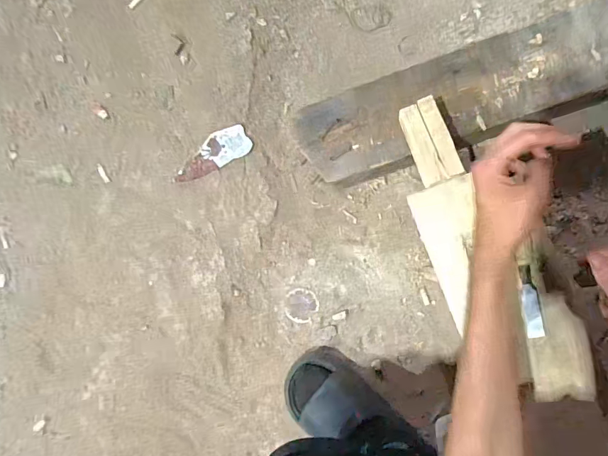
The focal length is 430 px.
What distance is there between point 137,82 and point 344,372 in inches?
22.91

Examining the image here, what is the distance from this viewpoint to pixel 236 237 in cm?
70.7

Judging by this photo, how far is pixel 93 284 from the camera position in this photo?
78.3cm

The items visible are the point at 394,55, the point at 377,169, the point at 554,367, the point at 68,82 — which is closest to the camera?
the point at 554,367

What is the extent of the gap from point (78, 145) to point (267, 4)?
1.315 feet

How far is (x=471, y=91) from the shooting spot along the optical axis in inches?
21.24

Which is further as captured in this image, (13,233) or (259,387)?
(13,233)

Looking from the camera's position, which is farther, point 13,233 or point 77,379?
point 13,233

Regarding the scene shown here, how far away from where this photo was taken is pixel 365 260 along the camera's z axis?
2.142ft

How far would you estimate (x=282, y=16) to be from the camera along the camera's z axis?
0.714 m

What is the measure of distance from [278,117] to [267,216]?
0.528ft

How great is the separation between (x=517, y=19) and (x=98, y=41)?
68.1 centimetres

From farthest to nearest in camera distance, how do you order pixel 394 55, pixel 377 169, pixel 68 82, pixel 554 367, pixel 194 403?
pixel 68 82 > pixel 194 403 > pixel 394 55 > pixel 377 169 > pixel 554 367

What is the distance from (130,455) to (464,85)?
0.787 m

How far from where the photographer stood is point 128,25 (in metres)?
0.775

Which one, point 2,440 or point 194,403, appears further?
point 2,440

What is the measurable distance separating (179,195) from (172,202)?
0.053ft

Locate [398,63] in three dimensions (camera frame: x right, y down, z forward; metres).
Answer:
(0.147, -0.249, 0.645)

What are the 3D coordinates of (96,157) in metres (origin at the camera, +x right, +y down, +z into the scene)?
(-0.344, -0.118, 0.797)

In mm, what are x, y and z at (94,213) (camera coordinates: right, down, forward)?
(-351, -23, 801)

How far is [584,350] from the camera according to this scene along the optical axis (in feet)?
1.445

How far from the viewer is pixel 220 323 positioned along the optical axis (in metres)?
0.709

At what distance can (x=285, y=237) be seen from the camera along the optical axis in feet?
2.264
